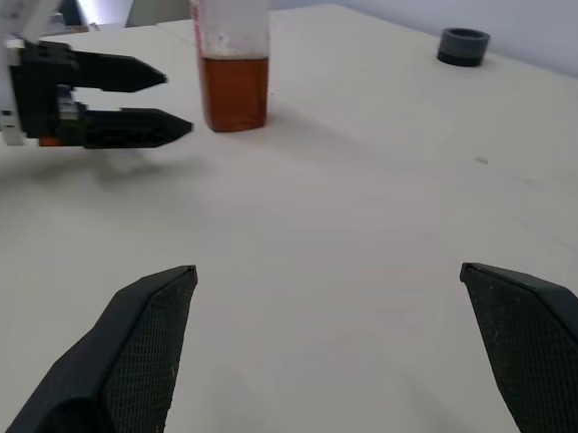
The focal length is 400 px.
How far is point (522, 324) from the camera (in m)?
0.077
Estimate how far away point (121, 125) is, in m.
0.265
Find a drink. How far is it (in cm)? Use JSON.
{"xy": [233, 84], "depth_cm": 33.1}
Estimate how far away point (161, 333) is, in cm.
7.7
